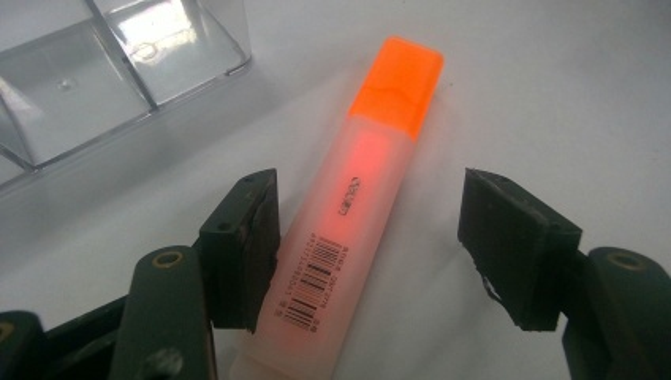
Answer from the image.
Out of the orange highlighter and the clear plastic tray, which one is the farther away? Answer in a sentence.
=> Of the orange highlighter and the clear plastic tray, the one sitting further away is the clear plastic tray.
